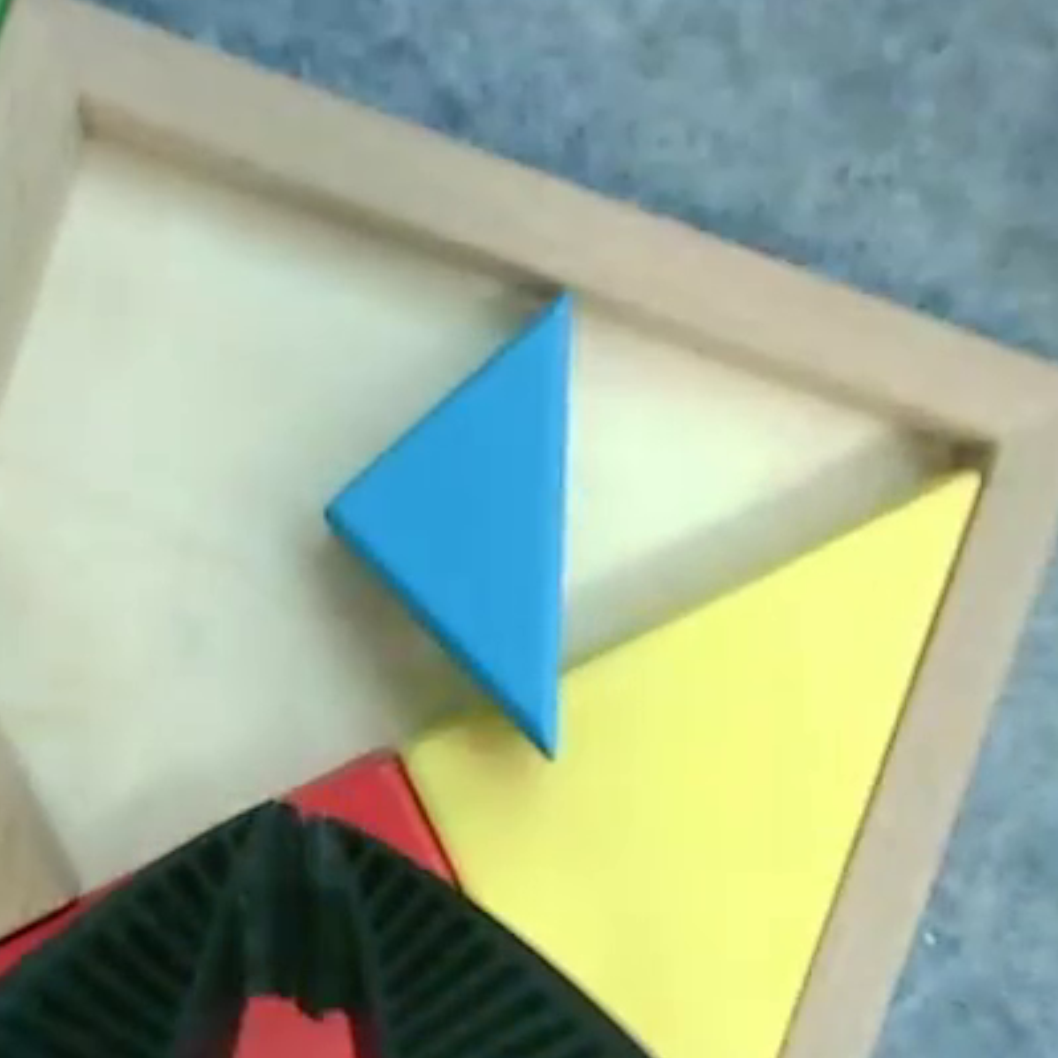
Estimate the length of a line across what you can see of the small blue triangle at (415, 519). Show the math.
True size ≈ 2.4 cm
Opposite edges: (327, 517), (563, 525)
Size in pixels = √((563 − 327)² + (525 − 517)²) = 236 px
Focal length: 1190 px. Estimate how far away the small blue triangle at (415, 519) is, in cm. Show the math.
Distance from the camera = focal length × true size ÷ size in pixels = 1190 × 2.4 ÷ 236 = 12.1 cm
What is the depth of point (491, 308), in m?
0.129
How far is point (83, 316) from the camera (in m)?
0.126
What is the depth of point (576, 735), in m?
0.124
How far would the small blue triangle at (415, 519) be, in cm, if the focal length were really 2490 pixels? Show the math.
Distance from the camera = focal length × true size ÷ size in pixels = 2490 × 2.4 ÷ 236 = 25.3 cm
